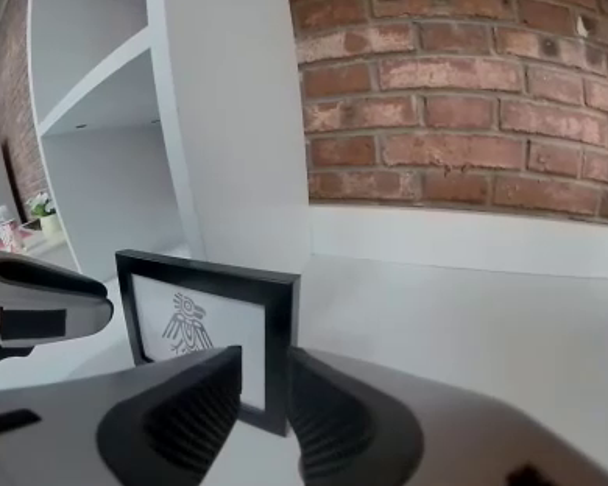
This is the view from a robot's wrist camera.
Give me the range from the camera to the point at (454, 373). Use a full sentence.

The distance from the camera to the point at (454, 373) is 17.8 cm.

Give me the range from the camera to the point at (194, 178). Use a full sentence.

The distance from the camera to the point at (194, 178) is 12.5 cm.

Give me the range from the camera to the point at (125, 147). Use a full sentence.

The distance from the camera to the point at (125, 147) is 29.6 cm.

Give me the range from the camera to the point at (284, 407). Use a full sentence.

The distance from the camera to the point at (284, 407) is 14.2 cm.

